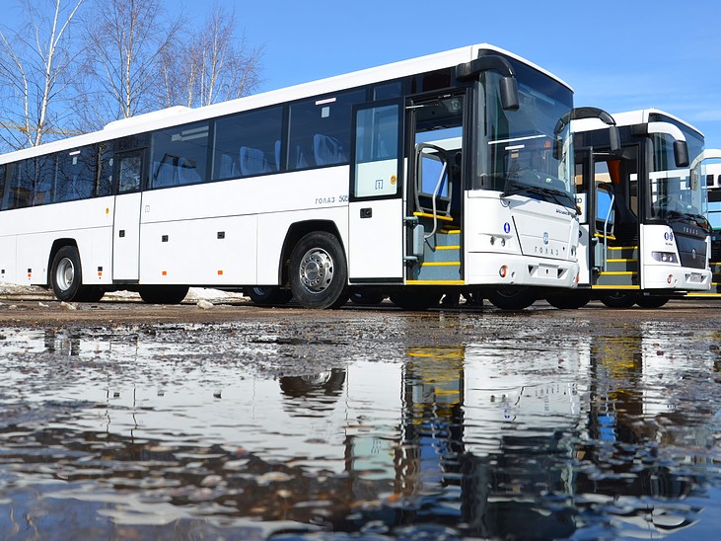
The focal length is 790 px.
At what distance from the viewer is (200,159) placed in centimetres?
1362

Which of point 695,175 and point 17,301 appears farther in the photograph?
point 695,175

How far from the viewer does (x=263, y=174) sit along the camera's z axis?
1237 cm

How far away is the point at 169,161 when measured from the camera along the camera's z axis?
1429cm

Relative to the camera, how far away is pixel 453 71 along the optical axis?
10.3m

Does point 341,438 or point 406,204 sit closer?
point 341,438

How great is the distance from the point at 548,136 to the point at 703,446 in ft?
31.9

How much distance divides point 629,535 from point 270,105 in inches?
463

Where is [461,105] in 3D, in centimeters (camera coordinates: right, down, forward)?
(132, -217, 1040)

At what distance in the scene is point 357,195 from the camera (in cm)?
1111

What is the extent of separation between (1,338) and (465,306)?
11033 mm

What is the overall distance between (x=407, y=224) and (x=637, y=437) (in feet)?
28.1

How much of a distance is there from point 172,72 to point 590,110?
66.9 ft

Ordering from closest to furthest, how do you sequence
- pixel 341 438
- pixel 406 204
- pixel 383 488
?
pixel 383 488, pixel 341 438, pixel 406 204

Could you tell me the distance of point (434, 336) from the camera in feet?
20.3

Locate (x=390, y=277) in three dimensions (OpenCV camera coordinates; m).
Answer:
(0.40, 0.10, 10.71)

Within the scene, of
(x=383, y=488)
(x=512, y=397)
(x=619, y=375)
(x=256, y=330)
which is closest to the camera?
(x=383, y=488)

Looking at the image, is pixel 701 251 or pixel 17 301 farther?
pixel 701 251

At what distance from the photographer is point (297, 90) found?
39.9ft

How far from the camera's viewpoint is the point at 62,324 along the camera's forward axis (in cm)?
684

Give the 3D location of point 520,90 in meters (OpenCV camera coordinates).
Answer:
(2.20, -2.48, 10.96)

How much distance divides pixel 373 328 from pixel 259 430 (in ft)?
16.1

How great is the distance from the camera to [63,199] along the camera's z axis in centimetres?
1631
